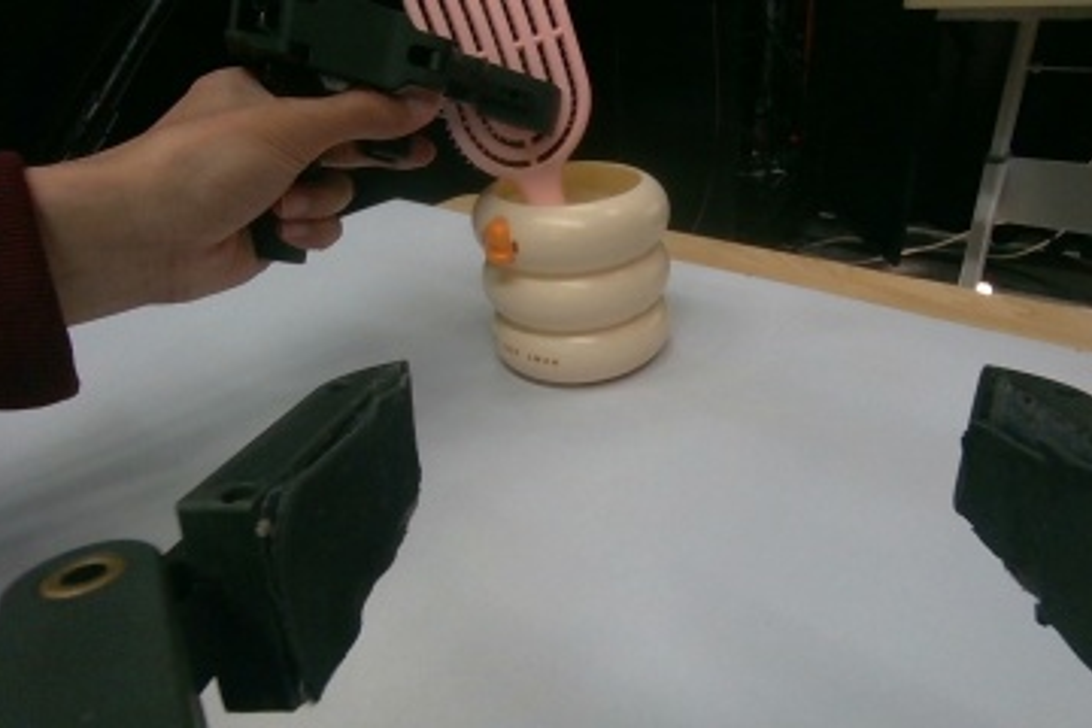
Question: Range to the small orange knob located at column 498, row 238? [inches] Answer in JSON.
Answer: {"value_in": 12.4}

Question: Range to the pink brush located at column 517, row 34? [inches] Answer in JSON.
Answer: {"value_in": 12.2}

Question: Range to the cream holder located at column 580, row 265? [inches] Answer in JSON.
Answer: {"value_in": 12.5}

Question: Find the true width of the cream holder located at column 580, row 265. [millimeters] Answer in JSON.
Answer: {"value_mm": 96}

